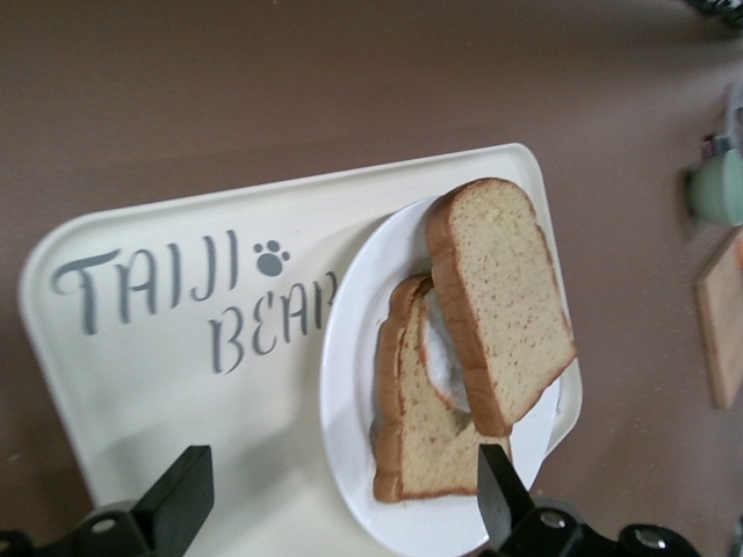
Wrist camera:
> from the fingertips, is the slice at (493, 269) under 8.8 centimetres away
no
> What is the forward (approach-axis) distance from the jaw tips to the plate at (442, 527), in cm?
Approximately 10.9 centimetres.
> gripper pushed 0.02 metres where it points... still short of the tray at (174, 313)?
yes
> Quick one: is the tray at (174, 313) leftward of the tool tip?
yes
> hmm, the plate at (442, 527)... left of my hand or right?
The answer is right.
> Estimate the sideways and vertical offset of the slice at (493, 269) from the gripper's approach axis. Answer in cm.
The in-plane displacement from the gripper axis to the slice at (493, 269) amounts to 8.0 centimetres to the right and 6.1 centimetres up.
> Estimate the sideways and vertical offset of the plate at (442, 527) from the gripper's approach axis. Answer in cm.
Move 5.3 centimetres to the right and 10.1 centimetres down.
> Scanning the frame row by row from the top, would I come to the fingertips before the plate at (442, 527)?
Yes.
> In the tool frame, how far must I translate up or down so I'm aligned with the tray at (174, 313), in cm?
In the gripper's own frame, the vertical correction needed to align with the tray at (174, 313) is 4.5 centimetres up.
